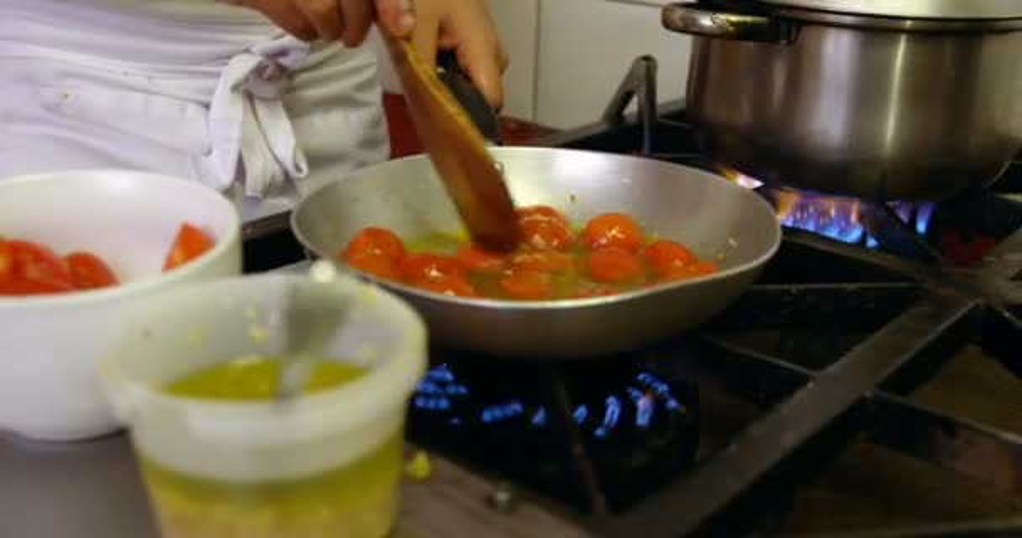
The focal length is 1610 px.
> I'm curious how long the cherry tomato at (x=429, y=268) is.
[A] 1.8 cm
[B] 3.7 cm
B
